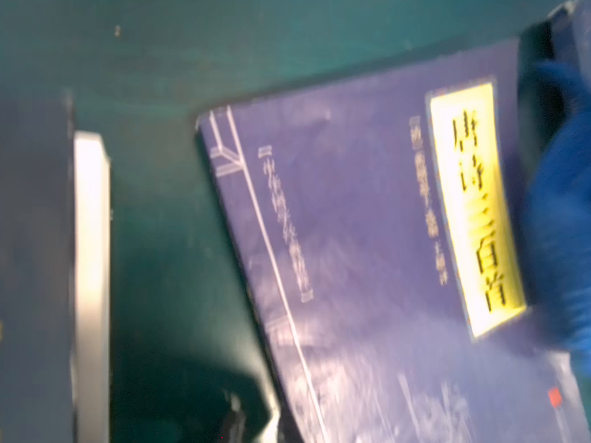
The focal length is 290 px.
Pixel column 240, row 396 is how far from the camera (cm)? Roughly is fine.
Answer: 9 centimetres
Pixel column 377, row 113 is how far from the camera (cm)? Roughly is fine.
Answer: 12 centimetres
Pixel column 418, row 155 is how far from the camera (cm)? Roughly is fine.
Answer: 12 centimetres
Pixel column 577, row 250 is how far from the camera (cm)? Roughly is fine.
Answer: 13 centimetres
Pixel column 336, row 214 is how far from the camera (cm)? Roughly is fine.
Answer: 11 centimetres
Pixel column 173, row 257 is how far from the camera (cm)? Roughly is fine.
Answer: 8 centimetres
